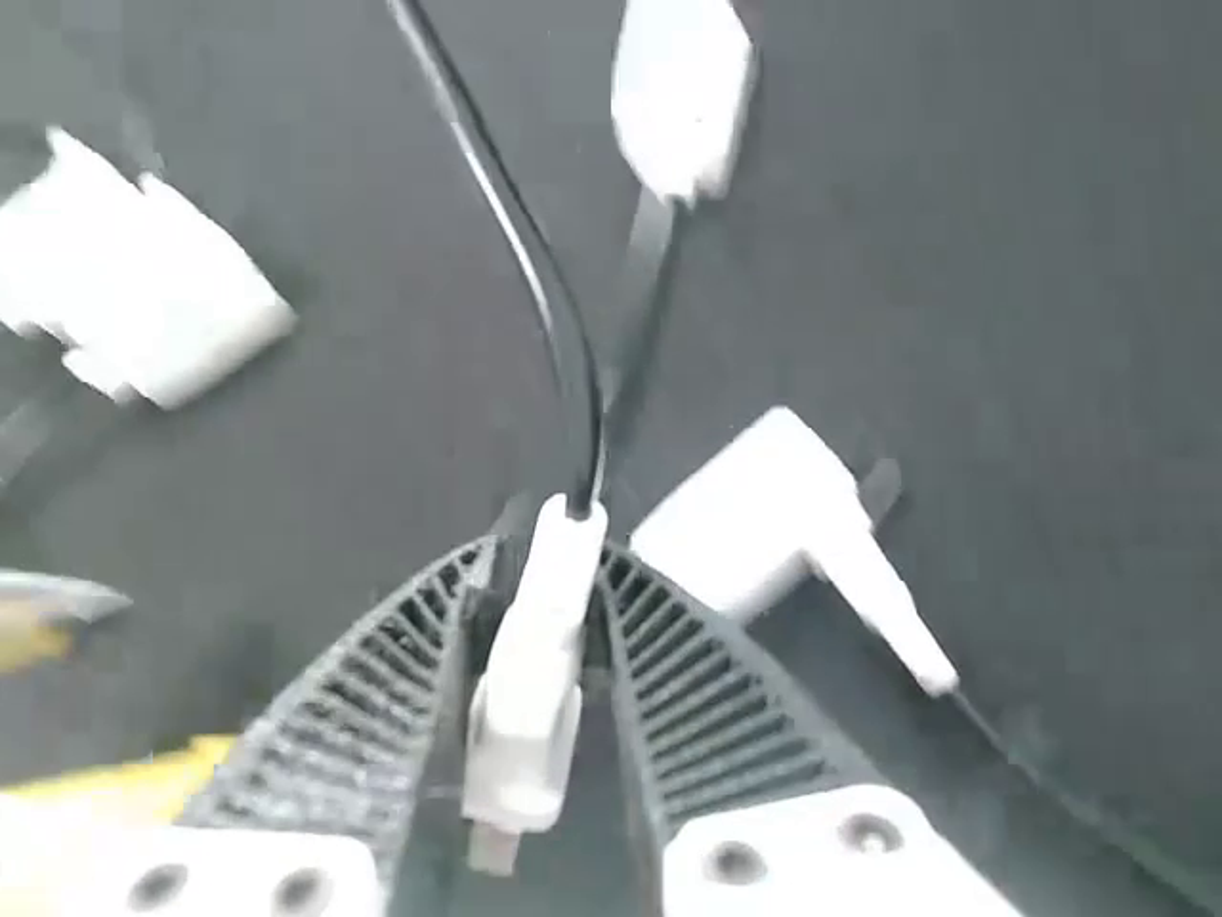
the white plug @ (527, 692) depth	4 in
